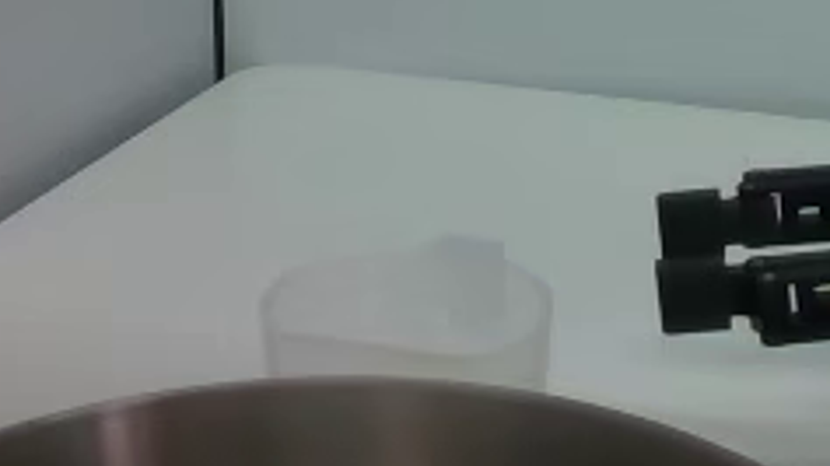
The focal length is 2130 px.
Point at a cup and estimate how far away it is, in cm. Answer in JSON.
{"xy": [404, 317], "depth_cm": 53.2}
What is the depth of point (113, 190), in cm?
80.6
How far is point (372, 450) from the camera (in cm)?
44.4
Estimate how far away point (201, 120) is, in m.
0.88
